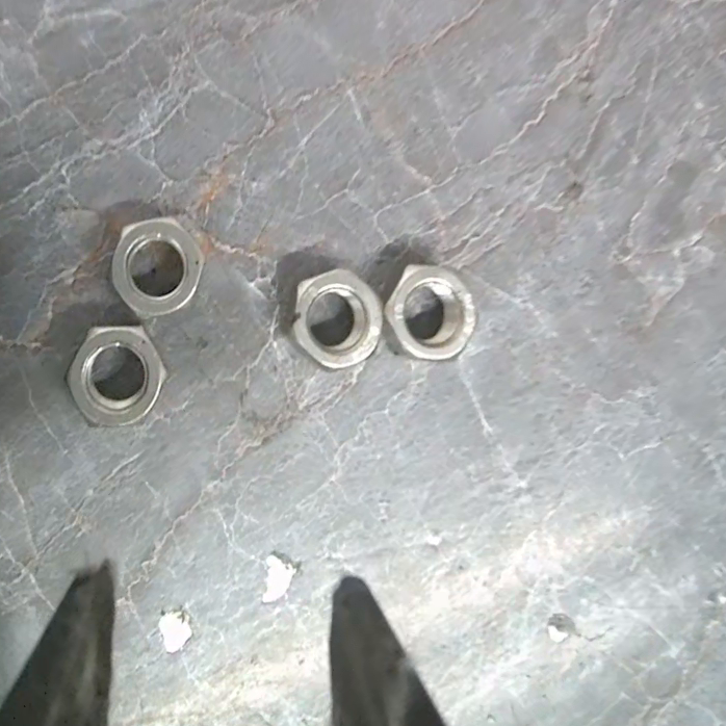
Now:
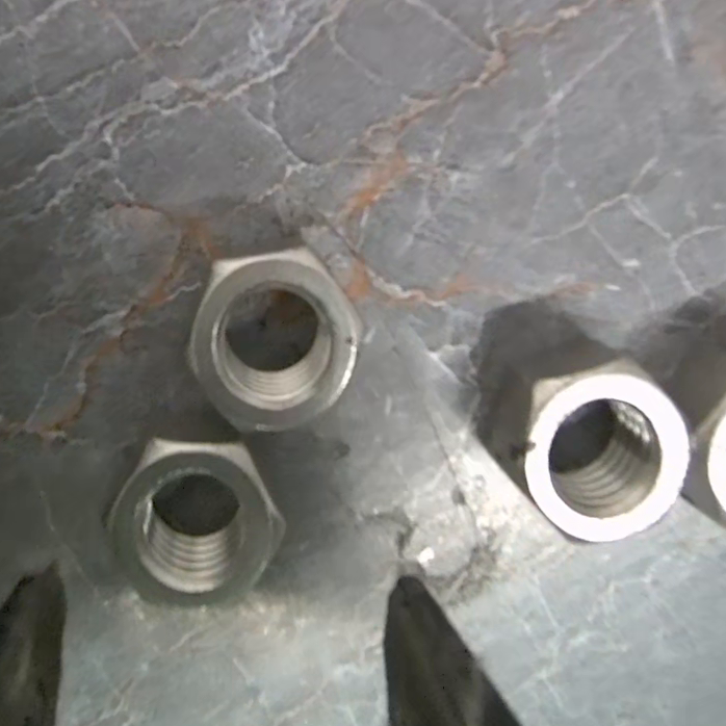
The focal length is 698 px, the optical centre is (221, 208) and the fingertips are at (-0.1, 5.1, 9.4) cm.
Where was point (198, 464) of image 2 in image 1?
[119, 338]
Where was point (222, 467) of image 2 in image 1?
[133, 339]
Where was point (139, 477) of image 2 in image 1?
[84, 347]
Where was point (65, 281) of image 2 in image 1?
[39, 253]
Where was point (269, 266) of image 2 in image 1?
[153, 226]
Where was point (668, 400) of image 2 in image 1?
[367, 286]
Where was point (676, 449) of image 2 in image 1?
[373, 311]
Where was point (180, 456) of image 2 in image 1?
[108, 333]
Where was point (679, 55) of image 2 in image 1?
[364, 117]
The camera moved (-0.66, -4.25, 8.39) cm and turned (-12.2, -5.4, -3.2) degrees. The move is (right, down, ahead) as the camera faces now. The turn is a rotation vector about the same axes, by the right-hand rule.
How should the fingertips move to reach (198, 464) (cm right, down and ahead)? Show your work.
Match in image 1: (119, 338)
Lens distortion: small
Without the rotation = (119, 338) rotated by (12.2, 5.4, 3.2) degrees = (184, 183)
Parallax in y = 183 - 464 = -281 px
Pixels from centre = 183 - 208 = -25 px
Depth = (focal length * move down - pixels from centre * move ahead) / parallax = (698 * (-4.25) - (-25) * 8.39) / (-281) = (-2966.5 - (-209.75)) / (-281) = -2756.75 / (-281) = 9.8 cm
Right of the camera ~ -0.3 cm
Down from the camera ~ 3.4 cm
From the fingertips = (right, down, depth) - fingertips = (-0.3, 3.4, 9.8) - (-0.1, 5.1, 9.4) = (-0.2, -1.7, 0.4) cm
Between the fingers? maybe
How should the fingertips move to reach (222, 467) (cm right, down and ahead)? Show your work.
Match in image 1: (133, 339)
Lens distortion: small
Without the rotation = (133, 339) rotated by (12.2, 5.4, 3.2) degrees = (197, 185)
Parallax in y = 185 - 467 = -282 px
Pixels from centre = 185 - 208 = -23 px
Depth = (focal length * move down - pixels from centre * move ahead) / parallax = (698 * (-4.25) - (-23) * 8.39) / (-282) = (-2966.5 - (-192.97)) / (-282) = -2773.53 / (-282) = 9.8 cm
Right of the camera ~ 0.0 cm
Down from the camera ~ 3.4 cm
From the fingertips = (right, down, depth) - fingertips = (0.0, 3.4, 9.8) - (-0.1, 5.1, 9.4) = (0.1, -1.7, 0.4) cm
Between the fingers? maybe
